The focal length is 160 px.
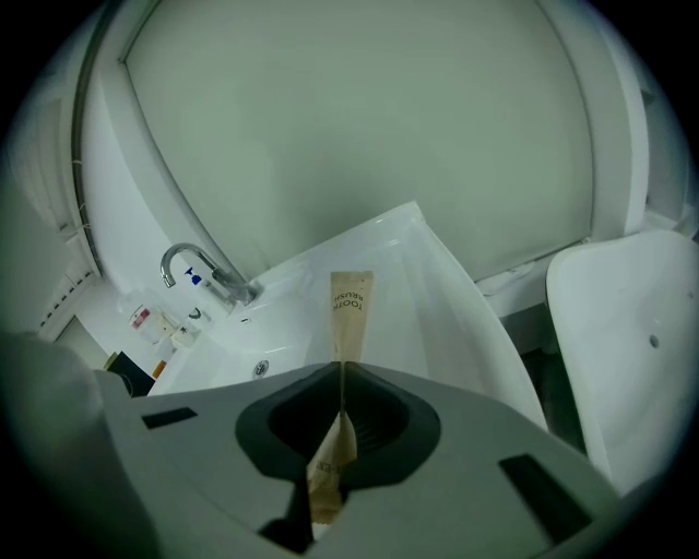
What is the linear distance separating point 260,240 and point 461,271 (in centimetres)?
62.1

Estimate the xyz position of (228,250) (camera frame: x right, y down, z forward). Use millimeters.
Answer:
(-518, -126, 618)

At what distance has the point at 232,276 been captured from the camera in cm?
39.8

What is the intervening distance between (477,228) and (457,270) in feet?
1.298

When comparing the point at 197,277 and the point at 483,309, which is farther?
the point at 197,277

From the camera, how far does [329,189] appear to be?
0.431 metres

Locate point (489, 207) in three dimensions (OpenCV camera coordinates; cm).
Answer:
(41.7, -21.2, 37.7)

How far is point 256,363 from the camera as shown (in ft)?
1.439

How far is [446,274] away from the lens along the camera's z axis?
17.6 cm

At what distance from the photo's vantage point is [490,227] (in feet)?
1.330

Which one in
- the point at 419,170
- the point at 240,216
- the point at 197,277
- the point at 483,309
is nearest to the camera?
the point at 483,309

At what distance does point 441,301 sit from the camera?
6.20 inches

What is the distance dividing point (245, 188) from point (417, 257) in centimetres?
56.4

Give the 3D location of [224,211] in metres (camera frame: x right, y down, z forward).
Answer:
(-0.469, -0.258, 0.511)

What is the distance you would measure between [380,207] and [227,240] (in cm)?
61.2

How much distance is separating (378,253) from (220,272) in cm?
38.1

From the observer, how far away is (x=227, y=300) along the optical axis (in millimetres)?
490

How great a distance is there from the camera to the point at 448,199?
393mm

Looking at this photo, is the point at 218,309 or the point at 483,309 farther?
the point at 218,309

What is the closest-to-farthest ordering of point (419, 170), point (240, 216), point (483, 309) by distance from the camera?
1. point (483, 309)
2. point (419, 170)
3. point (240, 216)

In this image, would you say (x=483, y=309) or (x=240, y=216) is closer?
(x=483, y=309)

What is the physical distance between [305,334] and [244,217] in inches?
18.41

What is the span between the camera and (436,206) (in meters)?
0.411
